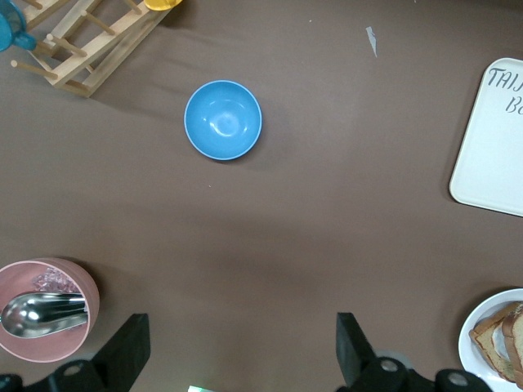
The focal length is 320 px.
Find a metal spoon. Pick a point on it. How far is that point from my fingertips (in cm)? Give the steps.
Where the fingertips would meet: pixel (244, 319), depth ~ 16.4 cm
Metal spoon: pixel (46, 311), depth ~ 59.6 cm
Forward = object depth - fingertip depth = 59.6 - 16.4 = 43.2 cm
Right of the fingertips ~ -40.4 cm
Down from the fingertips ~ 15.1 cm
Total distance = sqrt(forward**2 + right**2 + down**2) = sqrt(43.2**2 + (-40.4)**2 + 15.1**2) = 61.0 cm
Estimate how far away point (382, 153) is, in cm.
58.8
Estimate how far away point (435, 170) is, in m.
0.588
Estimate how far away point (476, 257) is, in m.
0.610
